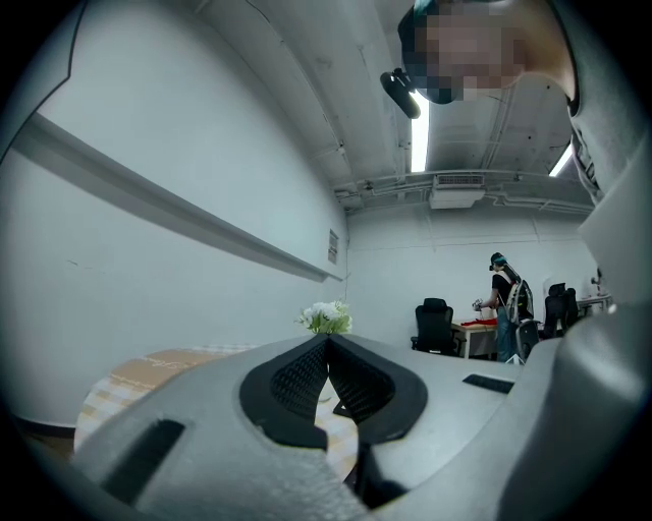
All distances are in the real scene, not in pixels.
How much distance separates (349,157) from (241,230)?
2.165 meters

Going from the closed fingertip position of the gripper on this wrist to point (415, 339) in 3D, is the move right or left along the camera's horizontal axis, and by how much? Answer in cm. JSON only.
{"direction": "right", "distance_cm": 107.9}

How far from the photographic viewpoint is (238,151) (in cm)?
95.7

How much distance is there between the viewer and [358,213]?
3400 millimetres

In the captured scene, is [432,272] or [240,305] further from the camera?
[432,272]

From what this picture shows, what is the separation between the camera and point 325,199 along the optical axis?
2422 millimetres

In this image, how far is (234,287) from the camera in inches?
43.62

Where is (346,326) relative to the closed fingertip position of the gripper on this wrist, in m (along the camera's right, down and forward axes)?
(0.051, 0.144, 0.315)

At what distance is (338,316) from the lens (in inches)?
16.24

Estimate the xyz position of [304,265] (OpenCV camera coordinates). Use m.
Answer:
(-0.292, 0.083, 1.980)

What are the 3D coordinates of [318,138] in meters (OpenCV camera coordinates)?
(-0.113, -1.656, 1.802)

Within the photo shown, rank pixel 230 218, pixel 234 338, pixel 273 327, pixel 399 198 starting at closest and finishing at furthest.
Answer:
pixel 230 218
pixel 234 338
pixel 273 327
pixel 399 198

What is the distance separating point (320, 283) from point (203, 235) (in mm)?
1811

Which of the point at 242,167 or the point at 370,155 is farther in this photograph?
the point at 370,155

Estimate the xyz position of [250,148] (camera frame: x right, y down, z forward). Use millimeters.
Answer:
(-644, -936, 1052)

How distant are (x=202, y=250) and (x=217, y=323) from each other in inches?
20.89

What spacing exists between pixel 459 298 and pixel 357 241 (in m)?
2.292

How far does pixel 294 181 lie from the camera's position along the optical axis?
5.405 ft

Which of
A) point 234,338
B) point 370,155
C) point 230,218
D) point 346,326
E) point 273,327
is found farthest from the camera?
point 370,155

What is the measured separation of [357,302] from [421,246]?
1.657 metres

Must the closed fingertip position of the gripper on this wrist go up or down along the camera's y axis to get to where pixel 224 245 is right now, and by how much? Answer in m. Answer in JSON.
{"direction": "up", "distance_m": 0.152}

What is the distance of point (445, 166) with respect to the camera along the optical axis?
2.152 meters

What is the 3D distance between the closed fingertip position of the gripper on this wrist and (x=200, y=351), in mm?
790

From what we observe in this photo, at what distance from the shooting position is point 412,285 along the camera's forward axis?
8.503 feet

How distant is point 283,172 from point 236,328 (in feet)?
5.086

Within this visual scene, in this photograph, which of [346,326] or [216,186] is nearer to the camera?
[346,326]

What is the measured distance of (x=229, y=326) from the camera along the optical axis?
1023mm
